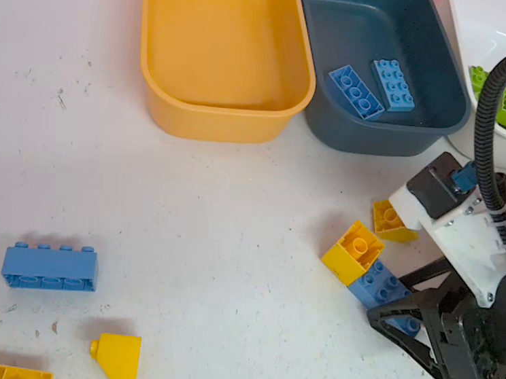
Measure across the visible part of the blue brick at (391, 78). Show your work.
Real size ~ 6.5 cm
Edges: (384, 59), (404, 111)
Apparent size = sqrt((404 - 384)**2 + (111 - 59)**2) = 56 px
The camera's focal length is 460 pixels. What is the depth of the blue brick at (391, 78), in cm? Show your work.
Distance from the camera = focal length * real size / apparent size = 460 * 6.5 / 56 = 53.4 cm
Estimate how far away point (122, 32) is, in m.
0.50
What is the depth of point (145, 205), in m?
0.41
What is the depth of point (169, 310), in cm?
36.6
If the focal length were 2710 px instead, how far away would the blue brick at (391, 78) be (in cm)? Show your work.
Distance from the camera = focal length * real size / apparent size = 2710 * 6.5 / 56 = 314.6 cm
